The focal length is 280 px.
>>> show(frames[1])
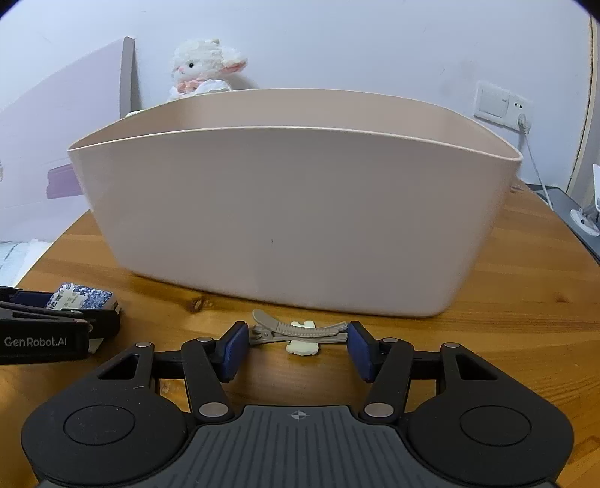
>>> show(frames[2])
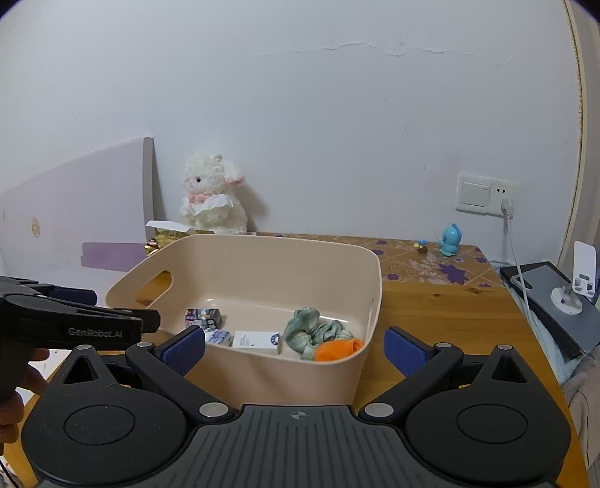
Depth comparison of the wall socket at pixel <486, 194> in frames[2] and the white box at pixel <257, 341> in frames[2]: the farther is the wall socket.
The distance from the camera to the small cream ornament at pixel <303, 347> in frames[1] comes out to 15.5 cm.
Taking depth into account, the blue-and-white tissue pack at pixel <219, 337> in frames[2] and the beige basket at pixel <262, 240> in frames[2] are 14.4 cm apart.
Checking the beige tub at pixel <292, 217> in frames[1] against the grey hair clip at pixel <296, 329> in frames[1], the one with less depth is the beige tub.
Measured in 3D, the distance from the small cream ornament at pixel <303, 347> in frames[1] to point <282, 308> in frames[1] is 3.4 cm.
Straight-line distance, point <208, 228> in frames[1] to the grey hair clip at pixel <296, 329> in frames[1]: 7.5 cm.
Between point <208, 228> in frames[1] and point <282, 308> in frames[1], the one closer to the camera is point <208, 228> in frames[1].
